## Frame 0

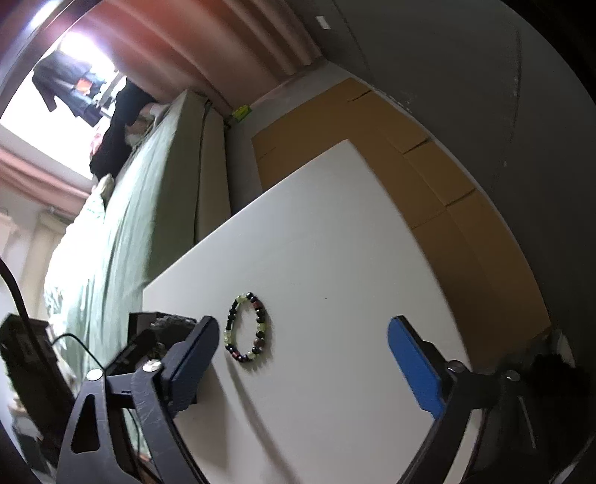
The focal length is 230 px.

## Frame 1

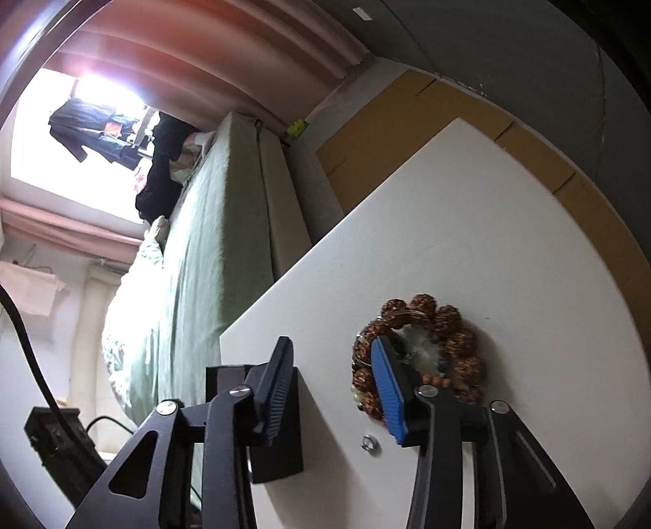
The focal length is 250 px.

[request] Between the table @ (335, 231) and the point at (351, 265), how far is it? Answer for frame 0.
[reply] around 3 cm
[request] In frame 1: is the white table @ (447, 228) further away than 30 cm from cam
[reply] no
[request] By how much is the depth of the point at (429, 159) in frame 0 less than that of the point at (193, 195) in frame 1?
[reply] 40 cm
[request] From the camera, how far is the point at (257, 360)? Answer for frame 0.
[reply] around 20 cm
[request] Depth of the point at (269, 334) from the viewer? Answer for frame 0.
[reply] around 20 cm
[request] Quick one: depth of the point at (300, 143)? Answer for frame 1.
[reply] around 129 cm
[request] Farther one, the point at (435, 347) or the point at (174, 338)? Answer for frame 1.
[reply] the point at (174, 338)
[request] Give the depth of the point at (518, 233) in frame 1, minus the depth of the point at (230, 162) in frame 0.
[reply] -105 cm
